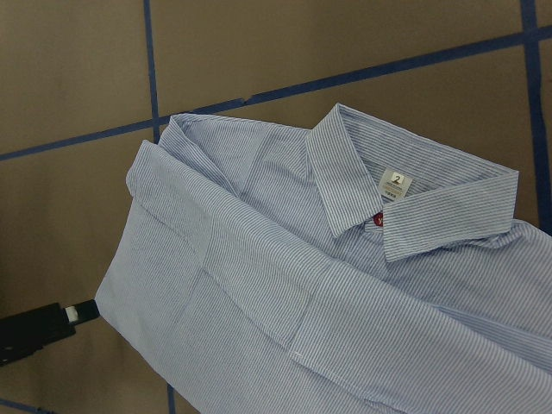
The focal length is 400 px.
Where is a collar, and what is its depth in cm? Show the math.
Pixel: (462, 200)
Edges: (307, 160), (498, 233)
Size in the image = sqrt((498 - 307)**2 + (233 - 160)**2) = 204 px
Real size ~ 17.5 cm
Depth = focal length * real size / size in the image = 400 * 17.5 / 204 = 34.3 cm
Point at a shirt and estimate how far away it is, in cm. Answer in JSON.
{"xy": [255, 282], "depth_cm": 40.9}
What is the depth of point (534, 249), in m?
0.309
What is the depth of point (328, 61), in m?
0.387
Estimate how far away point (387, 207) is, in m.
0.358
